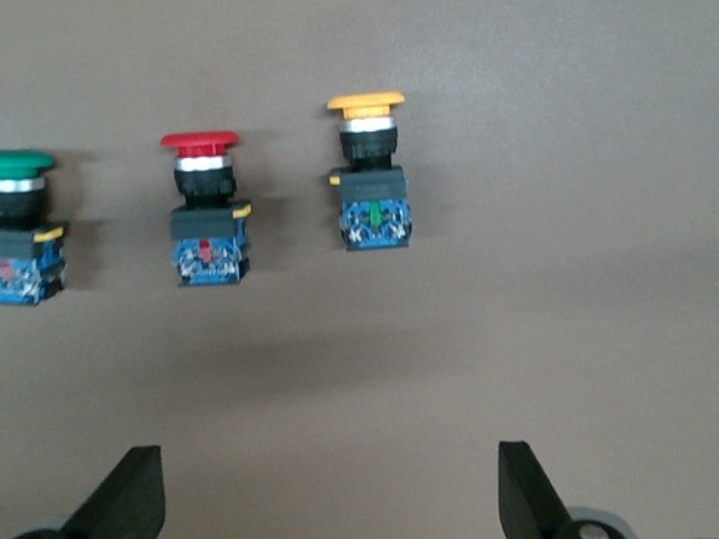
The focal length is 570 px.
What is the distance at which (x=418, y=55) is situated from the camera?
29.7cm

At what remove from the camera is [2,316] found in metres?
0.330

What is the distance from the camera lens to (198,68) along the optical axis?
30.0 cm

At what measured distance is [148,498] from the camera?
5.61 inches

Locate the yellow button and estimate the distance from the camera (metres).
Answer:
(369,177), 0.283 metres

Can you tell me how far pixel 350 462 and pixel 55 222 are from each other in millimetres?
218

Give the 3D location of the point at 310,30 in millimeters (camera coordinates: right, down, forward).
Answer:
(-25, -125, 294)

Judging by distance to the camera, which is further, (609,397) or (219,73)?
(609,397)

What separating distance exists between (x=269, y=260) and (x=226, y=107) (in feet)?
0.284

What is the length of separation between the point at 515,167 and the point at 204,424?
0.233 m

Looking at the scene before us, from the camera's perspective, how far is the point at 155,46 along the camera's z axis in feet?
0.975

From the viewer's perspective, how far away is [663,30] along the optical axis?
0.291 m

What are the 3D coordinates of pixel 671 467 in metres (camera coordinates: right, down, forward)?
(0.189, 0.120, 0.346)

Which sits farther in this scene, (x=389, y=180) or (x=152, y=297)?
(x=152, y=297)

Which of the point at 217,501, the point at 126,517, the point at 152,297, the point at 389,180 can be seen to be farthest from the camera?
the point at 217,501

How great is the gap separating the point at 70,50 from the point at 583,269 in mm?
303

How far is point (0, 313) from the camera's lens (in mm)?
329

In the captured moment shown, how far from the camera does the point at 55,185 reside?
313 millimetres
